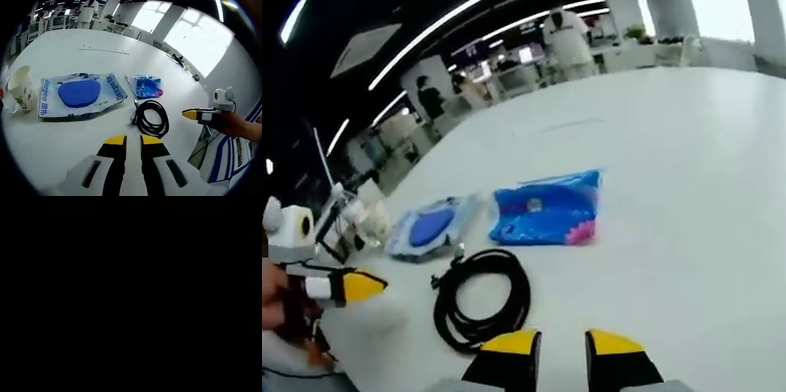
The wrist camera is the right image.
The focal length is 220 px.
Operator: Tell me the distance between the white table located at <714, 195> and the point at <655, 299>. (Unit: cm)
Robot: 13.4 cm
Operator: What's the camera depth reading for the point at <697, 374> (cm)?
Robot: 6.9 cm
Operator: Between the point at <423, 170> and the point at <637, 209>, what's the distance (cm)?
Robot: 69.0 cm
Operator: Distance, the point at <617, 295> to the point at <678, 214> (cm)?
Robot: 10.1 cm
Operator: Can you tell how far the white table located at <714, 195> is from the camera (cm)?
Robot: 16.6 cm
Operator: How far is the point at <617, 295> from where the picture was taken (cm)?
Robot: 14.4 cm
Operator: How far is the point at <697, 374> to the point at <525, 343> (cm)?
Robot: 11.6 cm
